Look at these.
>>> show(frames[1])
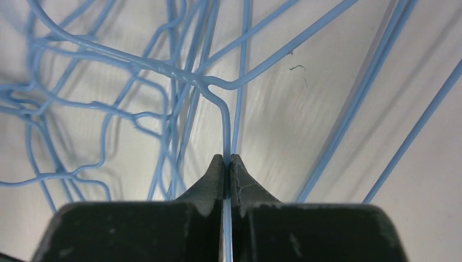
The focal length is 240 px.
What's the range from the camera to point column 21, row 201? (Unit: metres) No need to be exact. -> 0.24 m.
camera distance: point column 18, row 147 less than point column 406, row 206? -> No.
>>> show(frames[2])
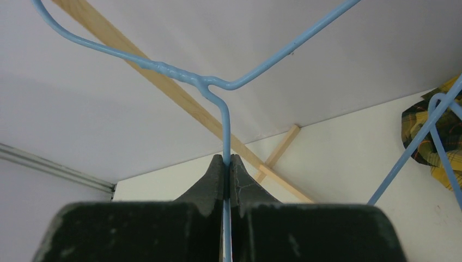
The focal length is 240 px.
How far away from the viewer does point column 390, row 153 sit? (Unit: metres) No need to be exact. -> 0.46 m.
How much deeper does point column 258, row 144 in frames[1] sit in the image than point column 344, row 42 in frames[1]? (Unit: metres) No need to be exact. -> 0.03 m.
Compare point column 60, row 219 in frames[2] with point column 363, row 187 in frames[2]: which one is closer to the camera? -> Point column 60, row 219 in frames[2].
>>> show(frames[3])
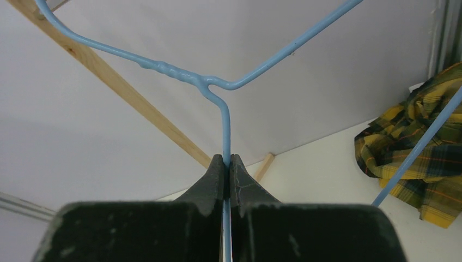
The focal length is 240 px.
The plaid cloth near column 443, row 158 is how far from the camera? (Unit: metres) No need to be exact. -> 0.35 m.
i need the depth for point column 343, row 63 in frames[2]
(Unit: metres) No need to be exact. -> 0.43 m.
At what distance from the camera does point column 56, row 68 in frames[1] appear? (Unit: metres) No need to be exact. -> 0.18 m.
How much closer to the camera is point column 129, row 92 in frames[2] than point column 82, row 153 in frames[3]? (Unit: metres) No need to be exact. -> 0.11 m.
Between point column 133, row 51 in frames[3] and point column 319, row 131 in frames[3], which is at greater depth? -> Point column 319, row 131 in frames[3].
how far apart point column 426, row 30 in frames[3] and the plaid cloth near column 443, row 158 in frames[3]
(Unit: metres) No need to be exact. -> 0.25 m.
